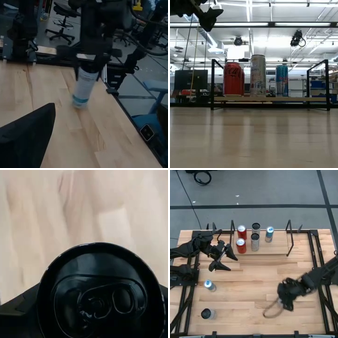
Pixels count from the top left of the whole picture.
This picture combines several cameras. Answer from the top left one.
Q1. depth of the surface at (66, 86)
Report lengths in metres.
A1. 0.603 m

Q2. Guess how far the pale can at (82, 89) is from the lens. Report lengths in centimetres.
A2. 47.2 cm

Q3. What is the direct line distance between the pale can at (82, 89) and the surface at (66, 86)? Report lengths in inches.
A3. 5.8 in

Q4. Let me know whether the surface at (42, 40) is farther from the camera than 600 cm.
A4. no

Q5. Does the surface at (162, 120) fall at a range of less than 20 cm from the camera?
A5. yes

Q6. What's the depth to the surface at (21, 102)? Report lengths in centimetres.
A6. 46.9 cm

